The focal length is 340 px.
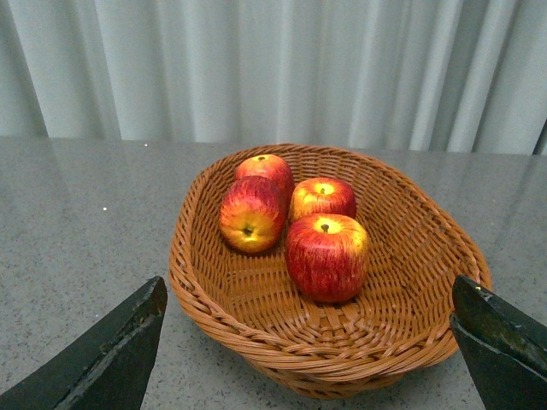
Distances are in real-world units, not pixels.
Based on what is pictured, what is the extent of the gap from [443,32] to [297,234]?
510mm

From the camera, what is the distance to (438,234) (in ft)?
0.977

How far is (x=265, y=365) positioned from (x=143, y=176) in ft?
1.408

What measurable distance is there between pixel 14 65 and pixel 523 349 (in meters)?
0.848

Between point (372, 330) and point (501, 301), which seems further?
point (372, 330)

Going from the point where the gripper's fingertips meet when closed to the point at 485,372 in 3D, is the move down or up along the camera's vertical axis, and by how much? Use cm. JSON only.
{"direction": "down", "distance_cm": 1.9}

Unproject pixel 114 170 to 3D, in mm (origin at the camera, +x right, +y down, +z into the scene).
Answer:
(-257, -64, 552)

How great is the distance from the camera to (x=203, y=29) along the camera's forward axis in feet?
1.916

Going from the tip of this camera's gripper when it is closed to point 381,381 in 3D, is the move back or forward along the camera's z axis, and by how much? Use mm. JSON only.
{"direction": "forward", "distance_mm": 91}

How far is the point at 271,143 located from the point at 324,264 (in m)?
0.462

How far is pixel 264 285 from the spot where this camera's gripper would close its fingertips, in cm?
20.9

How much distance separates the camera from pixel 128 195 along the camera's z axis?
476 millimetres

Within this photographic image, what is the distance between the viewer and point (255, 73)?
64.4 centimetres

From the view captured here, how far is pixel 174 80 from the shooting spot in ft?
2.168

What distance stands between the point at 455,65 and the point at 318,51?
0.819ft

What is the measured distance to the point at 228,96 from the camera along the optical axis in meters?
0.656

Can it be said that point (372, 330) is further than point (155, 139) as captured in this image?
No

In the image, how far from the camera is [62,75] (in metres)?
0.643

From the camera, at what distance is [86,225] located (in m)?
0.407

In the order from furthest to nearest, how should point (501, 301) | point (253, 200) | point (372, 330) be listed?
1. point (253, 200)
2. point (372, 330)
3. point (501, 301)

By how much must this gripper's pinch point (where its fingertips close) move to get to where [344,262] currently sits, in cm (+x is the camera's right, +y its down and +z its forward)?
(4.4, 1.8, 15.4)

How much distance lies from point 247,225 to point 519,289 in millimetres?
265

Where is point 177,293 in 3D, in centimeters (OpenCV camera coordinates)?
(-6.2, 5.4, 22.0)

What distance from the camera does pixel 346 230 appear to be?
0.269 meters

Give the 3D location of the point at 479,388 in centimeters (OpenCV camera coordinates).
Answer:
(5.3, 4.6, 8.7)

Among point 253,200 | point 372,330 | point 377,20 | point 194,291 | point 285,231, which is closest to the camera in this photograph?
point 194,291
